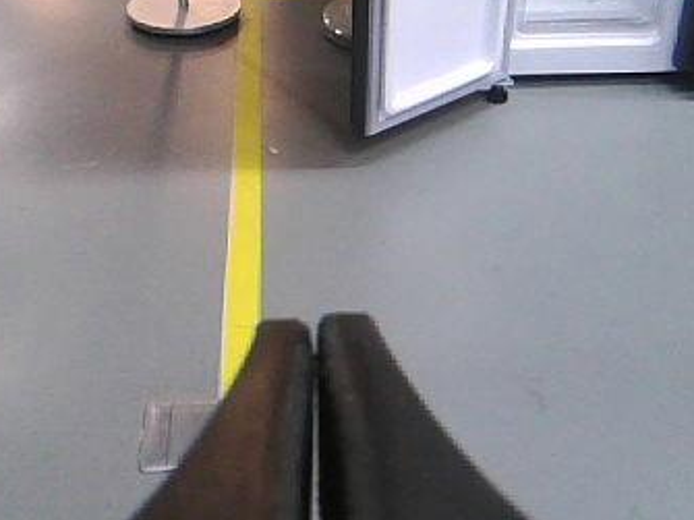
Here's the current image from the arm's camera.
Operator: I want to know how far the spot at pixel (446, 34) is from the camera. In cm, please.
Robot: Maybe 183.4cm.
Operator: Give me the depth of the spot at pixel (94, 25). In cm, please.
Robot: Roughly 233.6cm from the viewpoint.
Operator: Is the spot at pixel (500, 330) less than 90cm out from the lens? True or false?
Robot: false
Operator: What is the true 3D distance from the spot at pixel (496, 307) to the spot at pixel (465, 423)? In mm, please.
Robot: Roughly 237mm in a straight line.
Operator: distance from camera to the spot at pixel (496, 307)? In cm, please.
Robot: Looks like 152.8cm.
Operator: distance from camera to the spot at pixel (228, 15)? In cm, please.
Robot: Somewhere near 230.7cm.
